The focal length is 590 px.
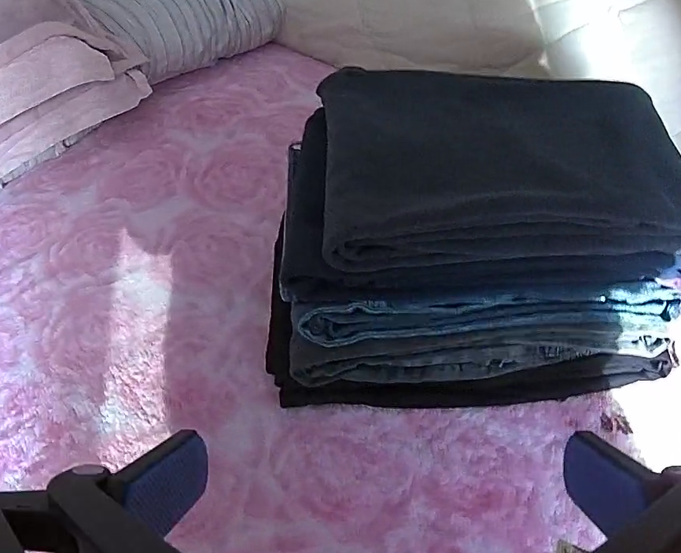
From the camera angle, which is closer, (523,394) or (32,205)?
(523,394)

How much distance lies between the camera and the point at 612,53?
544mm

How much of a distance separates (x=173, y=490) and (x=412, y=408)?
35.9 centimetres

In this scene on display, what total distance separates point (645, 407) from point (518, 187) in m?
0.219

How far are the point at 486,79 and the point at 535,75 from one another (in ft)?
0.572

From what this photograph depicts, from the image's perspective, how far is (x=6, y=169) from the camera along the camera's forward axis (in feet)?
2.228

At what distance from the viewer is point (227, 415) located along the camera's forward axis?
0.465 m

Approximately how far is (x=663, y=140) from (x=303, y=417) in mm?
368

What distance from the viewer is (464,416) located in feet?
1.470

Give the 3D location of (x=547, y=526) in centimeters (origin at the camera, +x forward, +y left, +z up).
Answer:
(37.0, -14.5, -17.8)

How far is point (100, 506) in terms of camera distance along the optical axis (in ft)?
0.271

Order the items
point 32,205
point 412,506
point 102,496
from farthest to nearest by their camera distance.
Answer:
point 32,205 > point 412,506 > point 102,496

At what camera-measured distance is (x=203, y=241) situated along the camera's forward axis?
61.6 cm

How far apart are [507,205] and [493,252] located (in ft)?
0.118

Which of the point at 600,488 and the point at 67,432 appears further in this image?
the point at 67,432

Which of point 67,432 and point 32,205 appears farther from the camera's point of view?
point 32,205

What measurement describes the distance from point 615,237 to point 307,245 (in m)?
0.222

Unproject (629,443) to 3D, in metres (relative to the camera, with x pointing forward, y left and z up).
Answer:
(0.409, -0.227, -0.131)

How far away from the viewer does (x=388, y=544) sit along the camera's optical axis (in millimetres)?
377

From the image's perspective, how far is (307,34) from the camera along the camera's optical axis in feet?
2.886

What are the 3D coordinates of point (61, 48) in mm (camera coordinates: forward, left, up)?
(607, 337, 274)

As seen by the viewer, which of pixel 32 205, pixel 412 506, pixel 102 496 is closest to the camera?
pixel 102 496

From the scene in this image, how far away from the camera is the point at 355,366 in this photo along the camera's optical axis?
44.6 cm
